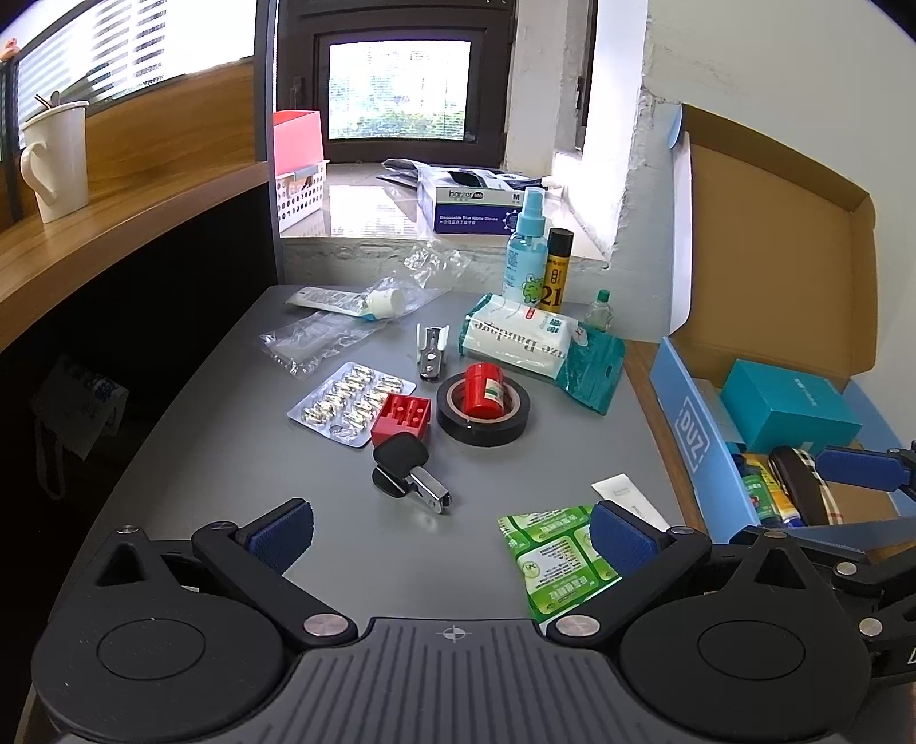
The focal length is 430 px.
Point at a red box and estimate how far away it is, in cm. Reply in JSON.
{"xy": [402, 411], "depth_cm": 29.6}
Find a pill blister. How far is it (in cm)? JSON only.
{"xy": [342, 409], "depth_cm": 31.9}
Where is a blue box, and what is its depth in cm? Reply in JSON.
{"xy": [777, 406], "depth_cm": 32.1}
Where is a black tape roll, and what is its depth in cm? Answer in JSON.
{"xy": [478, 432], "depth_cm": 29.3}
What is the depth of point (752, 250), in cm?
38.7
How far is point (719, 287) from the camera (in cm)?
39.6
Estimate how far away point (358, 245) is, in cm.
51.2
